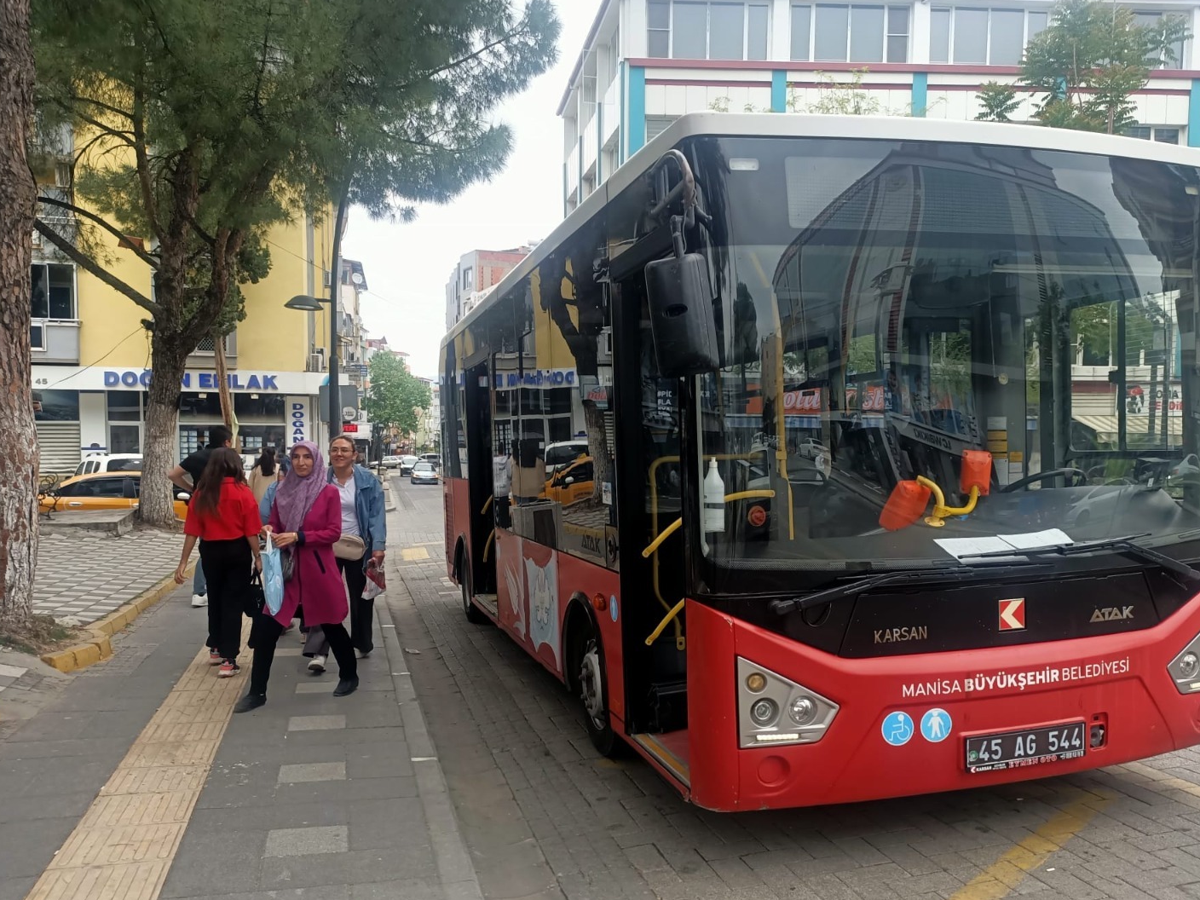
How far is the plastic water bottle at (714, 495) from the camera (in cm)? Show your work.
Edges: (714, 458), (713, 532)
Physical size ≈ 28.8 cm
Size in the image = √((714 − 713)² + (532 − 458)²) = 74 px
Focal length ≈ 1050 px
Depth = focal length × physical size ÷ size in the image = 1050 × 28.8 ÷ 74 = 408.6 cm
